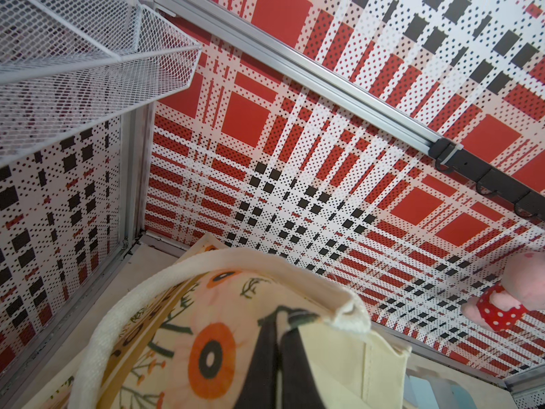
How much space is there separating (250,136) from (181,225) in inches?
11.25

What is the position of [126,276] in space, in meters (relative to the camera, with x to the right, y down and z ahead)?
(-0.292, 0.136, 0.469)

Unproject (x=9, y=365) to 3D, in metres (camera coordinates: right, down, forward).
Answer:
(-0.398, 0.227, 0.359)

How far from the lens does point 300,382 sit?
0.063 metres

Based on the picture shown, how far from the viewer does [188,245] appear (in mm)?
599

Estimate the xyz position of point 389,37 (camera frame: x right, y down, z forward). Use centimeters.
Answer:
(15.7, -20.9, 30.1)

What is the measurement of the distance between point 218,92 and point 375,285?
575 millimetres

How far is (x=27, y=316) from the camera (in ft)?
1.164

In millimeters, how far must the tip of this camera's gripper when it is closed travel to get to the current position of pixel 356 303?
44

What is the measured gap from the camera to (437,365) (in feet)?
2.112

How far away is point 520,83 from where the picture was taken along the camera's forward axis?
30.8 centimetres

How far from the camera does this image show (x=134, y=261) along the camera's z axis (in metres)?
0.496

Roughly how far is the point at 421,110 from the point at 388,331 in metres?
0.587

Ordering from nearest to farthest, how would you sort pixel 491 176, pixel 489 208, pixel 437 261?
pixel 491 176 < pixel 489 208 < pixel 437 261

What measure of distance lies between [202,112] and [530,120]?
50.8cm

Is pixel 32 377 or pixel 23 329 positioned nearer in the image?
pixel 32 377

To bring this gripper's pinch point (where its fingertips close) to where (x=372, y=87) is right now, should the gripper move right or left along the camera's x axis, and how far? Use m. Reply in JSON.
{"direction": "right", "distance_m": 0.147}

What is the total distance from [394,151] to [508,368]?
2.709 feet

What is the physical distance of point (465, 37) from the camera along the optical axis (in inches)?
11.40

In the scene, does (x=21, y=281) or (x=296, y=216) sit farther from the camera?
(x=296, y=216)

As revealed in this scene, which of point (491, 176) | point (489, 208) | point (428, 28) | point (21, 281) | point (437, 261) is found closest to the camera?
point (428, 28)

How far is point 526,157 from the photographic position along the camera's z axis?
1.189 ft

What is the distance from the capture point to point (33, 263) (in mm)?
326

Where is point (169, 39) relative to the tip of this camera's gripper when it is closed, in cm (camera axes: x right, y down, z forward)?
(-12.6, -23.6, 18.1)

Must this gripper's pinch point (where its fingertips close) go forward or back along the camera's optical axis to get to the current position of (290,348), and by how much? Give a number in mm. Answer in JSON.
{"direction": "back", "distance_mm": 20}

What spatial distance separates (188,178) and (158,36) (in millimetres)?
247
